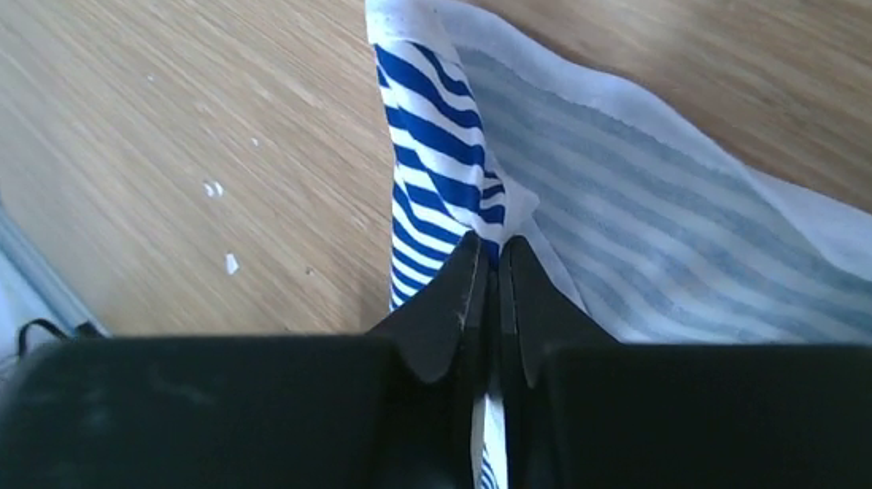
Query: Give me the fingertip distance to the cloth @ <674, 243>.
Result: The cloth @ <674, 243> is 4.4 centimetres away.
